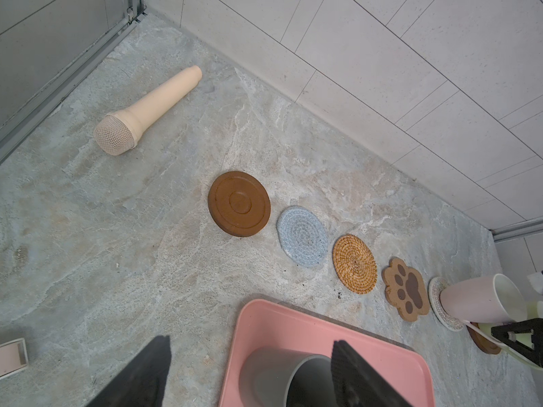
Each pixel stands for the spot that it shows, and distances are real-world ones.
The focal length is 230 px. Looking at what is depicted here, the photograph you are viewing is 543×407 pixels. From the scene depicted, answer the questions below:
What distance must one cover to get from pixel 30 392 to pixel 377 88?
2.350ft

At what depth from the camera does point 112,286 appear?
25.3 cm

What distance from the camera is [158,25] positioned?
46.1 cm

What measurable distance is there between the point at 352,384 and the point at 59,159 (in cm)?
38.4

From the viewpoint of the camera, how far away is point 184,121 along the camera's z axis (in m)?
0.396

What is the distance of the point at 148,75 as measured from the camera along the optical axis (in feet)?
1.313

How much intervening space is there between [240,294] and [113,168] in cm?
24.7

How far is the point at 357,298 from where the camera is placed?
0.419 m

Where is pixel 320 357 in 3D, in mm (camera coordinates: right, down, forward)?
(46, 141, 221)

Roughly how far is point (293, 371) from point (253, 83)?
51.3 centimetres

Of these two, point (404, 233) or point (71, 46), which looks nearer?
point (71, 46)

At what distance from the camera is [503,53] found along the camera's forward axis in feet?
1.537

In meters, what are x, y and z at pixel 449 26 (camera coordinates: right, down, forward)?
(0.313, -0.293, 0.448)

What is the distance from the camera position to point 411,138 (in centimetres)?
63.0

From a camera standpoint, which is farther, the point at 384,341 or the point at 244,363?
the point at 384,341

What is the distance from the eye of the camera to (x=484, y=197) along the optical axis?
2.393 feet

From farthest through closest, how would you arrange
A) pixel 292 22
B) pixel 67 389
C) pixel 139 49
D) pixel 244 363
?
pixel 292 22 > pixel 139 49 > pixel 244 363 > pixel 67 389
